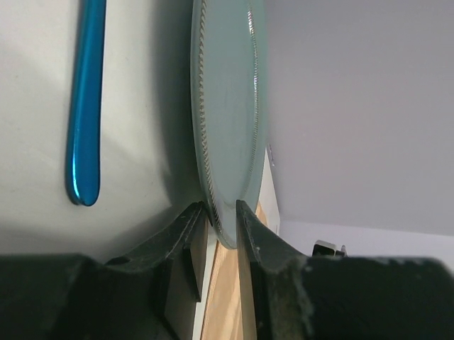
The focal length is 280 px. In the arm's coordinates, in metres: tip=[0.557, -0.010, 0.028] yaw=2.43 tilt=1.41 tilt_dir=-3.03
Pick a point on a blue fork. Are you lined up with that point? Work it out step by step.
Blue fork: at (84, 131)
Where the gripper would land, going straight down: (217, 202)
Error right in the picture ~ -0.078 m
Error up in the picture ~ 0.034 m
Picture right, in the arm's axes = (cos(yaw), sin(yaw)) = (cos(2.43), sin(2.43)) = (-0.757, 0.653)
Picture up, in the arm's axes = (-sin(yaw), cos(yaw)) = (-0.653, -0.757)
Move = error right * picture right + error up * picture up = -0.078 * (-0.757, 0.653) + 0.034 * (-0.653, -0.757) = (0.037, -0.077) m
New position = tip + move = (0.557, -0.010) + (0.037, -0.077) = (0.594, -0.087) m
Distance to move = sqrt(0.037**2 + (-0.077)**2) = 0.085 m
Lined up (within 0.02 m)? 0.085 >= 0.02, so no
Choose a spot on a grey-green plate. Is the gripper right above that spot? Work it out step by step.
Grey-green plate: at (229, 38)
Where the gripper would land, going straight down: (217, 202)
Error right in the picture ~ 0.062 m
Error up in the picture ~ 0.110 m
Picture right, in the arm's axes = (cos(yaw), sin(yaw)) = (cos(2.43), sin(2.43)) = (-0.757, 0.653)
Picture up, in the arm's axes = (-sin(yaw), cos(yaw)) = (-0.653, -0.757)
Move = error right * picture right + error up * picture up = 0.062 * (-0.757, 0.653) + 0.110 * (-0.653, -0.757) = (-0.119, -0.043) m
New position = tip + move = (0.557, -0.010) + (-0.119, -0.043) = (0.438, -0.053) m
Distance to move = sqrt((-0.119)**2 + (-0.043)**2) = 0.127 m
Lined up (within 0.02 m)? 0.127 >= 0.02, so no
